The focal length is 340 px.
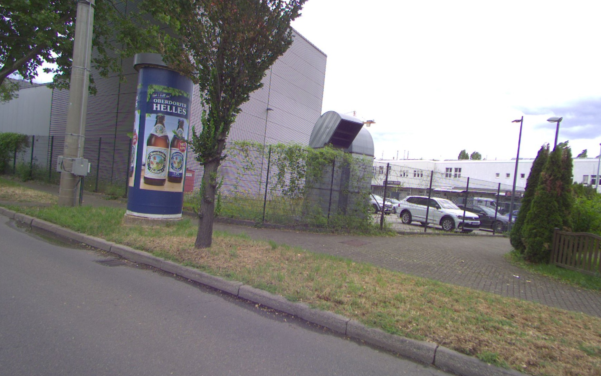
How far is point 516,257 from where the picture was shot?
10.1 m

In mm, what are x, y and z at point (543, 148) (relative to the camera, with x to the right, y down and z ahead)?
(7557, -1197, 10437)

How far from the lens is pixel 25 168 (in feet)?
68.4

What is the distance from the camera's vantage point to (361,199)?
40.9 feet

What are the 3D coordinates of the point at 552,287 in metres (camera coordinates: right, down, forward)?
(5.36, 2.03, 7.03)

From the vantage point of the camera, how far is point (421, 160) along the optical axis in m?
77.9

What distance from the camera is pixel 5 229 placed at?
808 centimetres

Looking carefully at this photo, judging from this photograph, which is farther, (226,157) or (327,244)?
(327,244)

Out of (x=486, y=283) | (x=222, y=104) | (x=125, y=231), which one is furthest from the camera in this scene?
(x=125, y=231)

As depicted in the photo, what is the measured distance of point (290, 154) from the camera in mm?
11595

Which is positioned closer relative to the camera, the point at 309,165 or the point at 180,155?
the point at 180,155

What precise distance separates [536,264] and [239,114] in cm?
905

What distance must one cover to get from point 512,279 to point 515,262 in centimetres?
285

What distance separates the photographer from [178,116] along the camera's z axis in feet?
29.3

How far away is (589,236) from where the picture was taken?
318 inches

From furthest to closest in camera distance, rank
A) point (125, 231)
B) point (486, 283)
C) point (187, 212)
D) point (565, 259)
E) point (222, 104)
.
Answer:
point (187, 212), point (565, 259), point (125, 231), point (486, 283), point (222, 104)

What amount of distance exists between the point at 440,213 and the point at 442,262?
30.5 feet

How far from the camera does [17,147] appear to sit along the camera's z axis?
2175 centimetres

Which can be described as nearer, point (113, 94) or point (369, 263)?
point (369, 263)

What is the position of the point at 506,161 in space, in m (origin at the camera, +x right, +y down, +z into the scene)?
(38.92, -4.77, 63.26)

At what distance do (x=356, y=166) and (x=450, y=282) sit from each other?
19.6 ft

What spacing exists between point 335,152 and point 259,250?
5764 mm

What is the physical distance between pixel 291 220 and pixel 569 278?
8193mm
